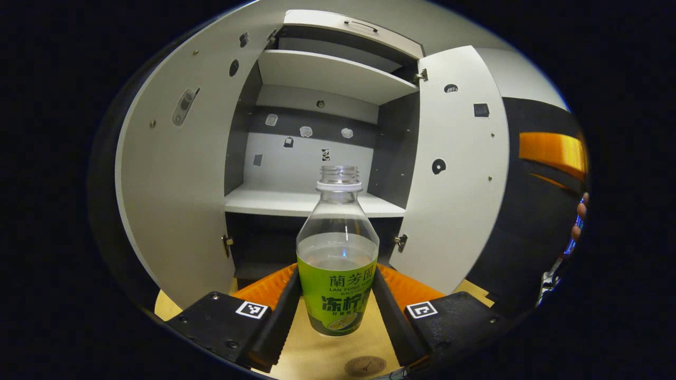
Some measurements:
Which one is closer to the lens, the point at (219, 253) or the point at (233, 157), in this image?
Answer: The point at (219, 253).
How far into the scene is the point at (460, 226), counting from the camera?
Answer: 263 millimeters.
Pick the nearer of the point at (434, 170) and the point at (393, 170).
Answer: The point at (434, 170).
